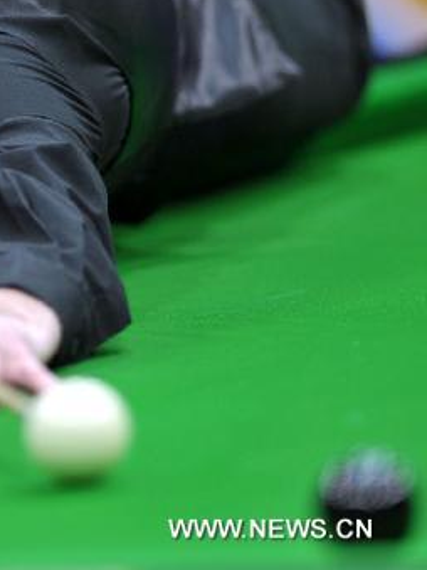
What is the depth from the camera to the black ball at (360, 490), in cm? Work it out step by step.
Opposite edges: (318, 495), (415, 495)
True size across the view ≈ 5.5 cm
Apparent size = 415 − 318 = 97 px
Focal length ≈ 7150 px
Depth = focal length × true size / apparent size = 7150 × 5.5 / 97 = 405.4 cm
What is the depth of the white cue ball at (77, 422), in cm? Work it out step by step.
Opposite edges: (22, 427), (133, 427)
True size across the view ≈ 6.4 cm
Apparent size = 133 − 22 = 111 px
Depth = focal length × true size / apparent size = 7150 × 6.4 / 111 = 412.3 cm
